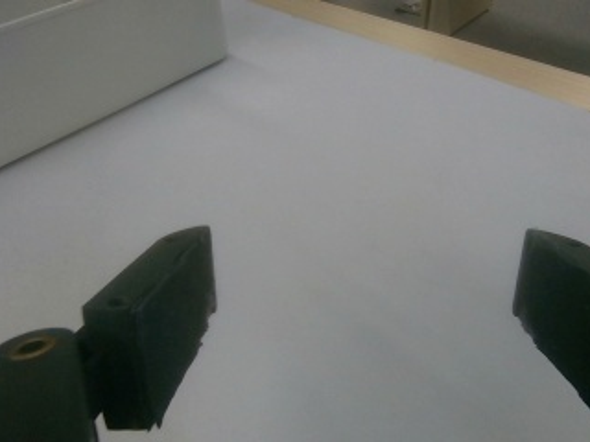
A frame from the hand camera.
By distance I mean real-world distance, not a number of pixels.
Input: Distance, the spot at pixel column 212, row 376 to the spot at pixel column 233, row 415? No need to be exact.
Output: 1 inch
Input: Next, the distance between the spot at pixel column 19, row 196 and the spot at pixel column 469, row 234.
a: 7 inches
b: 13 inches
Output: b
Input: Find the real distance, not the image one, between the spot at pixel column 546, row 323 and the spot at pixel column 264, row 406.
a: 6 inches
b: 3 inches
c: 8 inches
d: 4 inches
Output: a
Input: What's nearer the camera in this picture, the spot at pixel column 200, row 148 or the spot at pixel column 212, row 376?
a: the spot at pixel column 200, row 148
b: the spot at pixel column 212, row 376
Output: b
Input: ok so the spot at pixel column 546, row 323 and the spot at pixel column 264, row 406, which one is further away from the camera in this shot
a: the spot at pixel column 264, row 406
b: the spot at pixel column 546, row 323
Output: a
